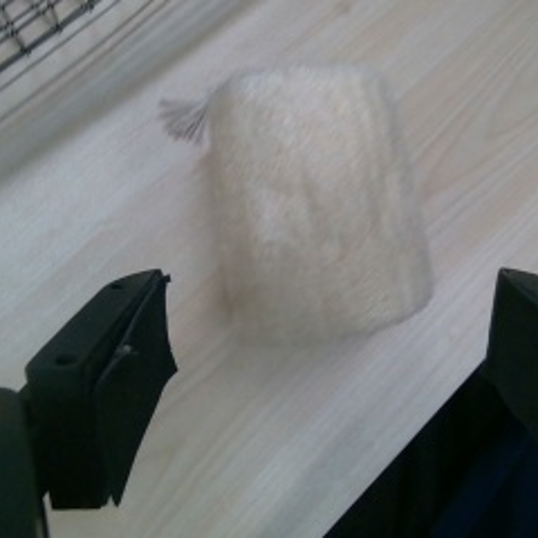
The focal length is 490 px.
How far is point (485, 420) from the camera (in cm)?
27.4
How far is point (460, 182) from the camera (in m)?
0.210
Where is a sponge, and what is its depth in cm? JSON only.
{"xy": [319, 211], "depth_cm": 13.1}
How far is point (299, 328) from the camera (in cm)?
13.2
